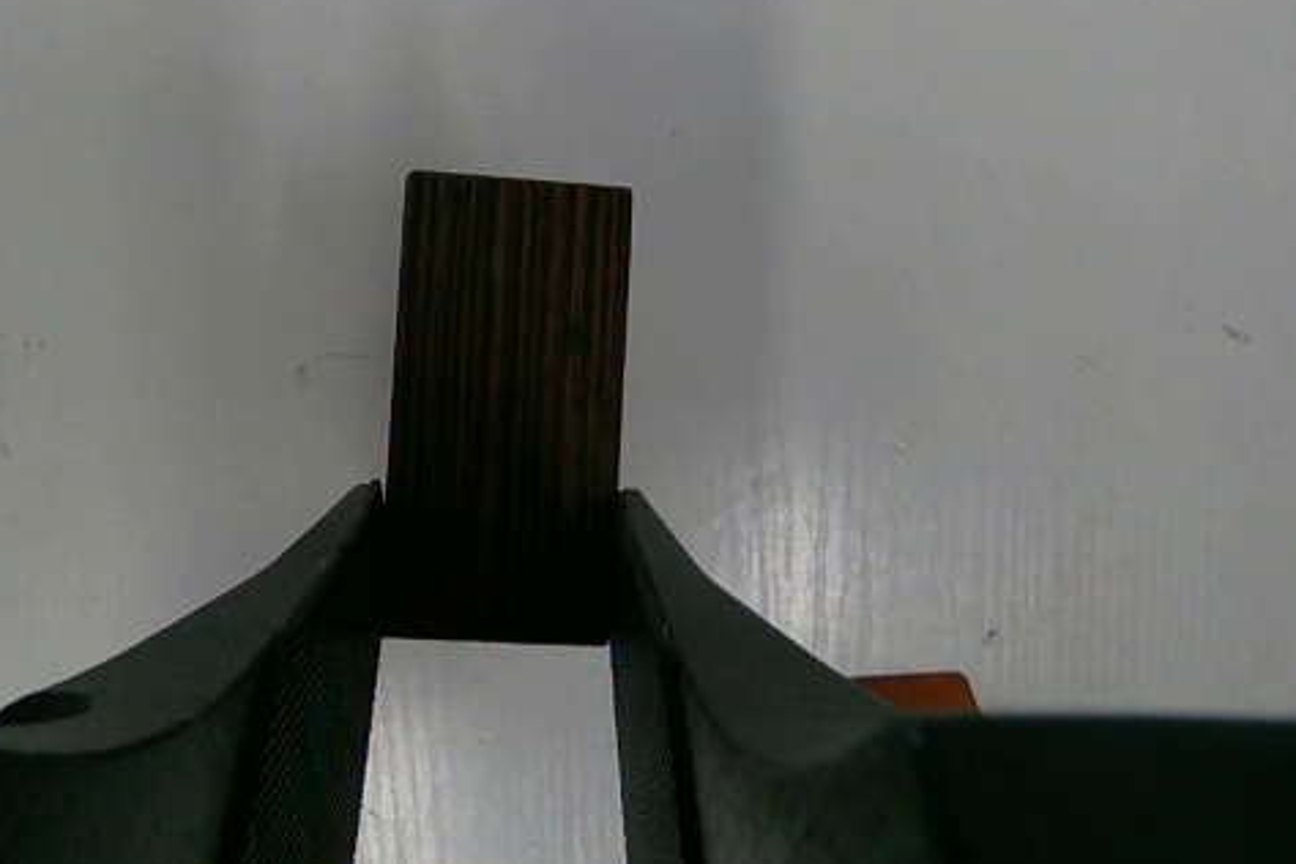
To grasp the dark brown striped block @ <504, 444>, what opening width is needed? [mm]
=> Maybe 29 millimeters.
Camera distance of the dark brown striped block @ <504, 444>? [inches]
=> 5 inches or so.
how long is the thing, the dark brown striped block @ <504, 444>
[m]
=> Approximately 0.06 meters.
